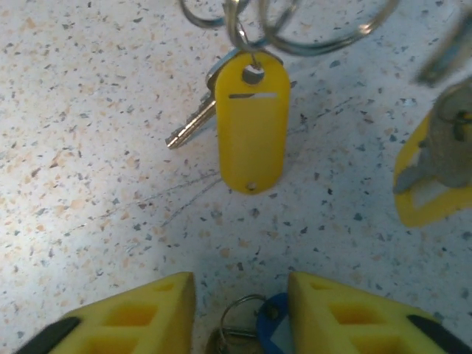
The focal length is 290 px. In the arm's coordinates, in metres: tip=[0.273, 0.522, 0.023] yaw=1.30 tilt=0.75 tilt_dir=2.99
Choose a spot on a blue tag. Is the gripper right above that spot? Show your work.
Blue tag: pixel (274, 333)
Where the gripper would land: (243, 285)
Offset right in the picture ≈ 0.010 m
Offset up in the picture ≈ -0.016 m
Picture right, in the arm's axes = (cos(yaw), sin(yaw)) = (cos(1.30), sin(1.30)) = (0.267, 0.964)
Picture up, in the arm's axes = (-sin(yaw), cos(yaw)) = (-0.964, 0.267)
Move = offset right * picture right + offset up * picture up = 0.010 * (0.267, 0.964) + (-0.016) * (-0.964, 0.267) = (0.018, 0.005) m
Target = tip + move = (0.273, 0.522) + (0.018, 0.005) = (0.291, 0.527) m
Length of the move = sqrt(0.018^2 + 0.005^2) = 0.019 m
Lined up (within 0.02 m)? 0.019 < 0.02, so yes
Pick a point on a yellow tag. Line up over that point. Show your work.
Yellow tag: pixel (251, 110)
Where the gripper would land: (243, 285)
Offset right in the picture ≈ 0.006 m
Offset up in the picture ≈ 0.050 m
Picture right, in the arm's axes = (cos(yaw), sin(yaw)) = (cos(1.30), sin(1.30)) = (0.267, 0.964)
Picture up, in the arm's axes = (-sin(yaw), cos(yaw)) = (-0.964, 0.267)
Move = offset right * picture right + offset up * picture up = 0.006 * (0.267, 0.964) + 0.050 * (-0.964, 0.267) = (-0.047, 0.019) m
Target = tip + move = (0.273, 0.522) + (-0.047, 0.019) = (0.226, 0.541) m
Length of the move = sqrt((-0.047)^2 + 0.019^2) = 0.051 m
Lined up before moving (within 0.02 m)? 0.051 >= 0.02, so no
